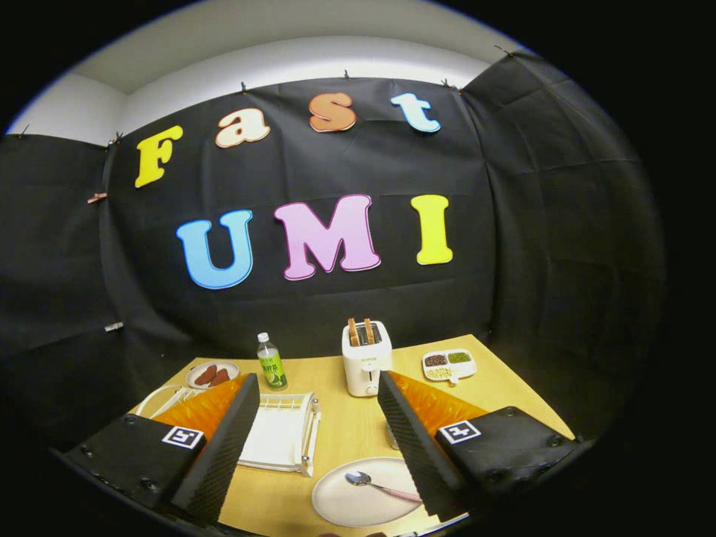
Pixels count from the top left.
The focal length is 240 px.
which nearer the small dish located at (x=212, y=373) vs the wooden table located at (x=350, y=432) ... wooden table
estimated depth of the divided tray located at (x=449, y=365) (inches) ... 25
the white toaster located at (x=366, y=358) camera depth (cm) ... 53
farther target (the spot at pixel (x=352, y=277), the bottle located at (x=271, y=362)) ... spot at pixel (x=352, y=277)
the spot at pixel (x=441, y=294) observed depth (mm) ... 950
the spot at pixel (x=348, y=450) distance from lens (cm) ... 37
